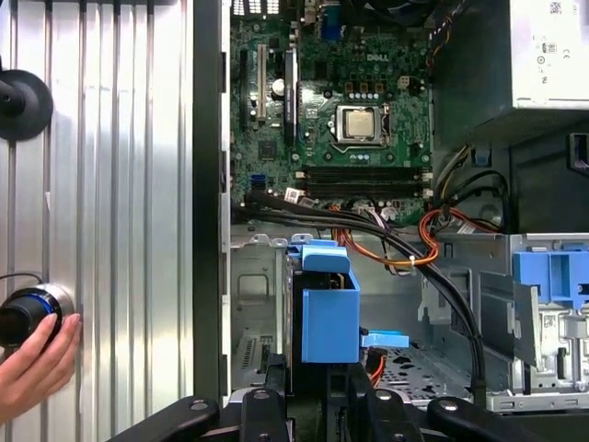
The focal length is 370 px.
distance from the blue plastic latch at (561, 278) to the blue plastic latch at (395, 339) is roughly 15 cm
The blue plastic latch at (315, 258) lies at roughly 13 cm from the camera.
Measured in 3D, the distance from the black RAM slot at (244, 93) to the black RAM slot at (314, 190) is 14 cm.
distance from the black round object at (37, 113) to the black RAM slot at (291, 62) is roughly 31 cm
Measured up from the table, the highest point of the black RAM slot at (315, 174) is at 2 cm.
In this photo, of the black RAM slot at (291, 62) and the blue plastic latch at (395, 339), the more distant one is the black RAM slot.
